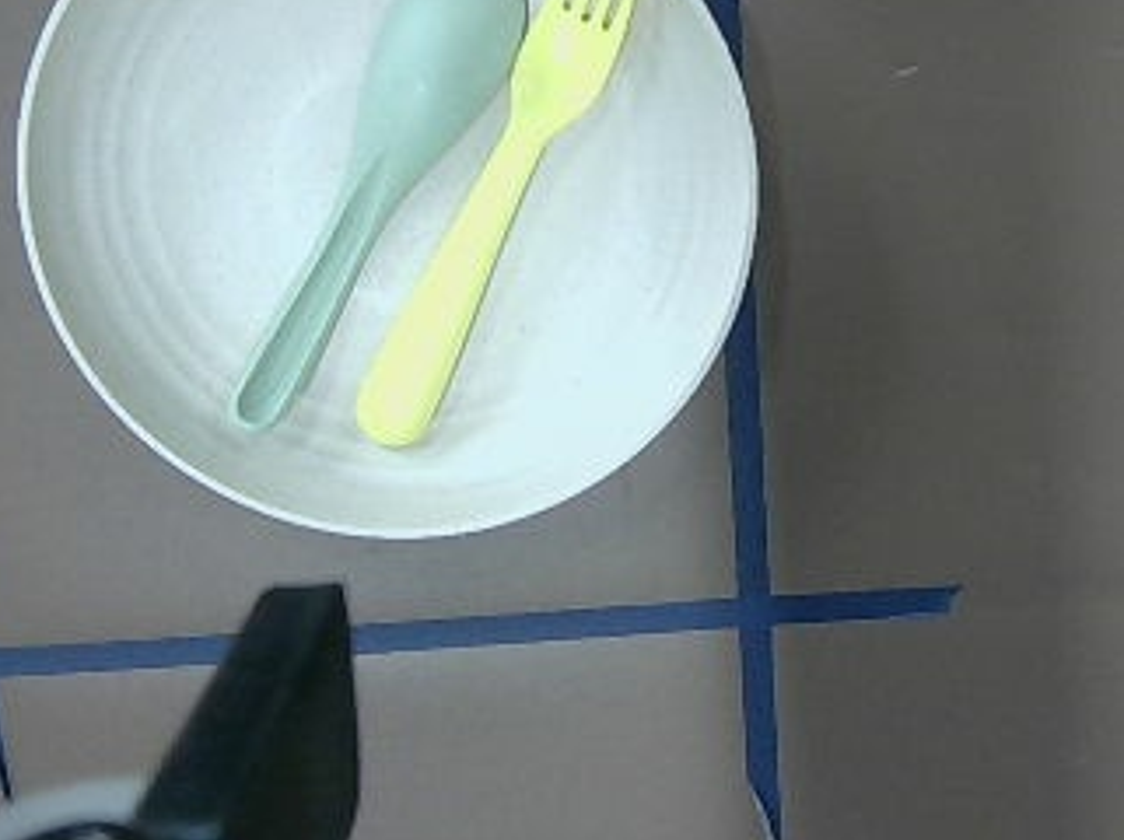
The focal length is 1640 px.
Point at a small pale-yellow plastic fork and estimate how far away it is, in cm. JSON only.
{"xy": [572, 47], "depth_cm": 45.2}
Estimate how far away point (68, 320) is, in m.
0.449
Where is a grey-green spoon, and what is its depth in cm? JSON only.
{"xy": [449, 40], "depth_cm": 44.7}
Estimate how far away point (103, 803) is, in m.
0.514
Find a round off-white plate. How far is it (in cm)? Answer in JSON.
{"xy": [190, 89], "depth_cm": 45.8}
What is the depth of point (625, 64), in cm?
46.0
